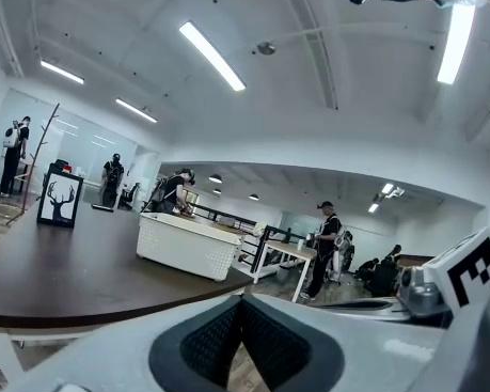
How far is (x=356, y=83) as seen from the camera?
6.811 ft

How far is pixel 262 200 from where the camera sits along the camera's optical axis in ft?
17.077

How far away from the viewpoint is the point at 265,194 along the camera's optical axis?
523.3cm

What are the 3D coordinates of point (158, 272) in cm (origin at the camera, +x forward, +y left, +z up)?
(41.1, 25.8, -22.4)

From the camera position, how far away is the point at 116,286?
0.265 metres

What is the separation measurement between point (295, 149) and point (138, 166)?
15.499 ft

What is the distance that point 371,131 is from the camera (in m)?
2.252

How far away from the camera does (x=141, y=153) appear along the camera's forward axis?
4.722 m

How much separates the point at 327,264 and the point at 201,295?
2.707 meters

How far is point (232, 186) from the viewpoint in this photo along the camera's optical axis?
532.6 centimetres

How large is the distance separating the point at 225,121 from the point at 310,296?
4391 mm

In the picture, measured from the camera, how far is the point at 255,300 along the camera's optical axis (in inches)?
3.47

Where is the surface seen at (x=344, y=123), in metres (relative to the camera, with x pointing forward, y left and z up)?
(2.530, -1.742, 1.320)

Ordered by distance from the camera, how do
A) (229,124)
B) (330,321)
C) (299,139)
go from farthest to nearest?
(229,124) > (299,139) > (330,321)

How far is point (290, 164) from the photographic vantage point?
2.899m

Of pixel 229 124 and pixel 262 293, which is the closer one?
pixel 262 293

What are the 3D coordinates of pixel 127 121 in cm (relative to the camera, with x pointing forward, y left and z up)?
(413.7, 354.4, 237.4)

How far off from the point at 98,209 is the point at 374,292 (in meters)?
4.283

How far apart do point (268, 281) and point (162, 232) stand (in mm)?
2788

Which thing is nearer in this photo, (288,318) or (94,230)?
(288,318)

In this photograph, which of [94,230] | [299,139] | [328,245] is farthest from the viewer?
[299,139]

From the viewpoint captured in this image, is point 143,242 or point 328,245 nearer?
point 143,242

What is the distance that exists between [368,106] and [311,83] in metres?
1.085
